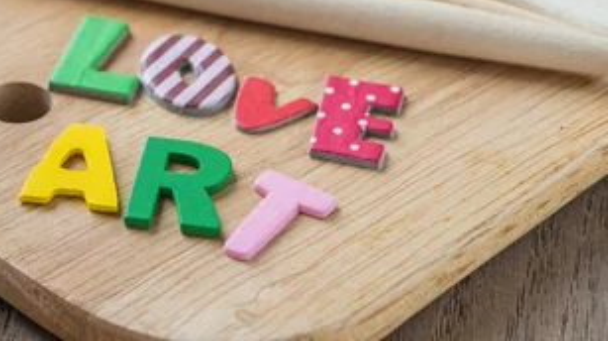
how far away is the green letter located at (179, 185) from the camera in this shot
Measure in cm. 44.5cm
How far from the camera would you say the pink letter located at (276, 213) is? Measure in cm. 43.9cm
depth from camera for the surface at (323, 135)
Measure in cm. 45.5cm
